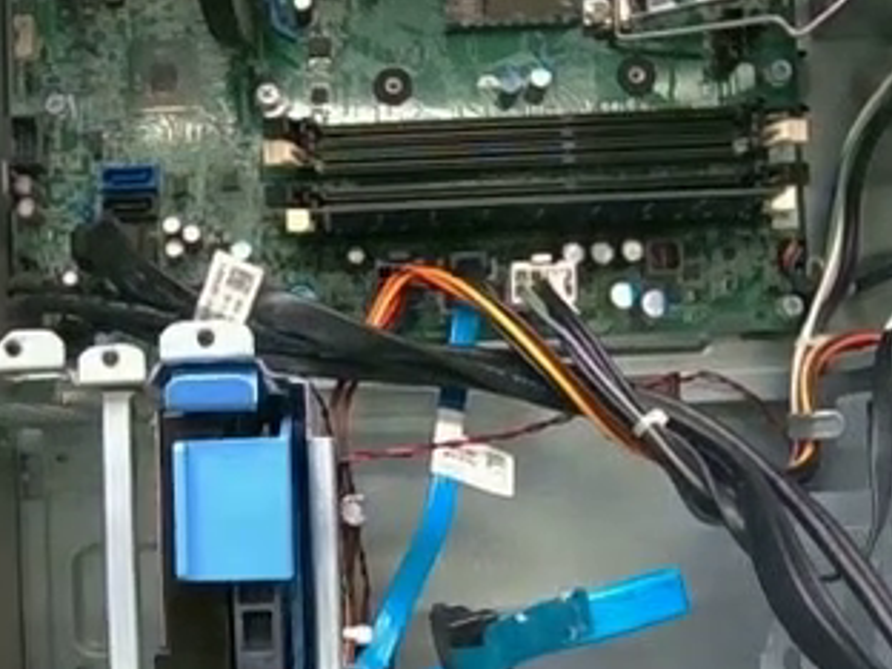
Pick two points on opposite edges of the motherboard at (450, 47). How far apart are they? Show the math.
True size ≈ 24.2 cm
Opposite edges: (12, 47), (799, 47)
Apparent size = 799 − 12 = 787 px
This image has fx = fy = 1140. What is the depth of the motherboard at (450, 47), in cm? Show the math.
Depth = focal length × true size ÷ apparent size = 1140 × 24.2 ÷ 787 = 35.1 cm
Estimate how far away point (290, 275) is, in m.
0.350
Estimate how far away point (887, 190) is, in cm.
35.1
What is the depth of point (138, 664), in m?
0.215
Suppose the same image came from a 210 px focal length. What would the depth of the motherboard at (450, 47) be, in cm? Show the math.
Depth = focal length × true size ÷ apparent size = 210 × 24.2 ÷ 787 = 6.5 cm
